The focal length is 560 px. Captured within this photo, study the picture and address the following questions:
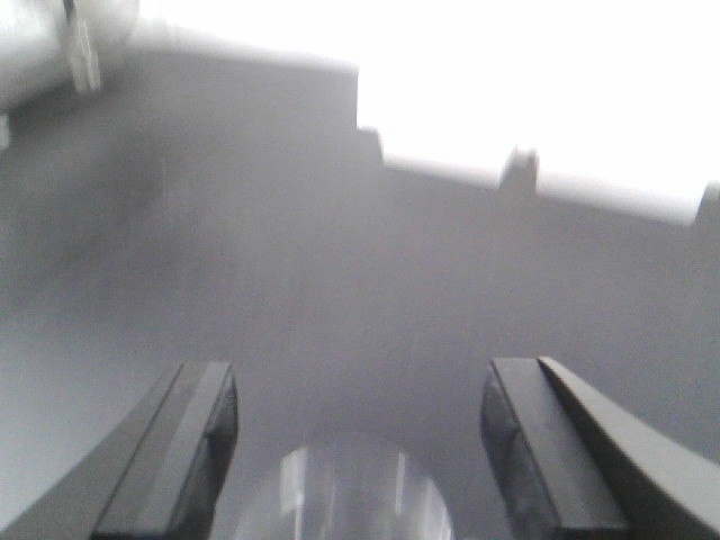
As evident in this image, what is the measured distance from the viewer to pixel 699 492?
67 millimetres

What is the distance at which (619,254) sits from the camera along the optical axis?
428 mm

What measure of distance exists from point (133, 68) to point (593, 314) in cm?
68.1

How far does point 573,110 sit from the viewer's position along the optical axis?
45.8 centimetres

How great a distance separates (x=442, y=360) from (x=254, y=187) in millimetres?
264

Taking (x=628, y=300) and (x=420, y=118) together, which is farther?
(x=420, y=118)

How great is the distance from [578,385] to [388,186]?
42.5cm

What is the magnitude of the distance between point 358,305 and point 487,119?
0.847 feet

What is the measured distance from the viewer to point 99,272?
430mm

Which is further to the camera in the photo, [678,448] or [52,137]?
[52,137]

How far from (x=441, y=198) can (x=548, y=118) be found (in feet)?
0.358

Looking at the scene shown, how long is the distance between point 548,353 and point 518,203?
168 millimetres

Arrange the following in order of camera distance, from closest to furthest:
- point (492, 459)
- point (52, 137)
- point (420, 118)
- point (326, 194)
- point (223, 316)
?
1. point (492, 459)
2. point (223, 316)
3. point (326, 194)
4. point (420, 118)
5. point (52, 137)

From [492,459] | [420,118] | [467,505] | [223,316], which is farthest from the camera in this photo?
[420,118]

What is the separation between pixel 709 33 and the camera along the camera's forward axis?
0.517m

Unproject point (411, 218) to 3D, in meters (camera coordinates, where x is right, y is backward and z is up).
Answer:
(0.043, -0.472, 0.029)

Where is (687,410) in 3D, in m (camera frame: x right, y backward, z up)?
(0.181, -0.310, -0.086)

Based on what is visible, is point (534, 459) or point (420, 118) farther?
point (420, 118)

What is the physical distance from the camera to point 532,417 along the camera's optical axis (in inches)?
3.66

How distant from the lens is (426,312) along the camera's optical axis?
37.6 centimetres

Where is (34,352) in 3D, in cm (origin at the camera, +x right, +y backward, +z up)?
(-21.5, -37.0, -6.5)

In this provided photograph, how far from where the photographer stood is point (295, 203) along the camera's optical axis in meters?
0.496

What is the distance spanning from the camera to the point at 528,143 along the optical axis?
1.507 ft
